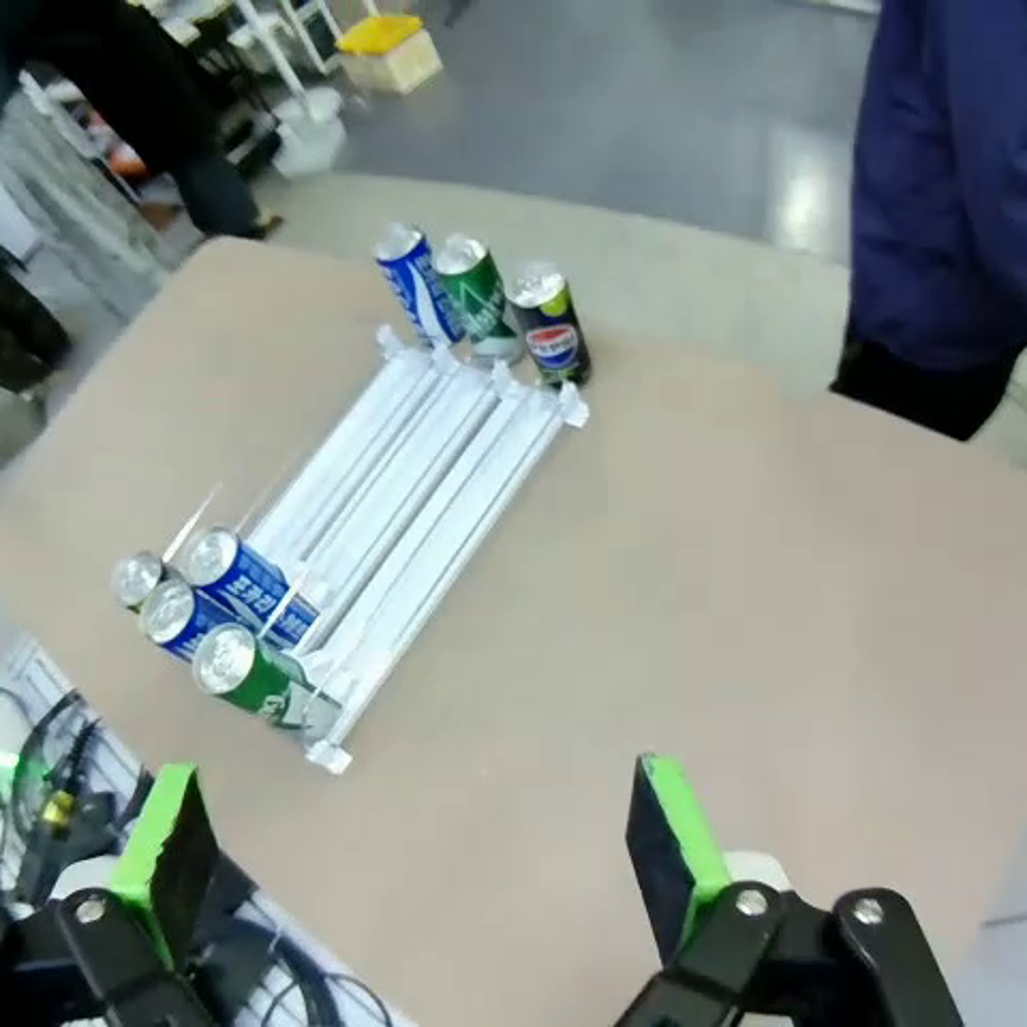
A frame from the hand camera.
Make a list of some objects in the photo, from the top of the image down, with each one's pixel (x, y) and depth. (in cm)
white bucket: [313, 133]; 266.3 cm
blue soda can: [403, 253]; 67.9 cm
green soda can: [465, 266]; 64.2 cm
white plastic rack: [373, 529]; 69.8 cm
blue soda can: [217, 563]; 56.3 cm
blue soda can: [176, 617]; 55.4 cm
green soda can: [230, 664]; 51.5 cm

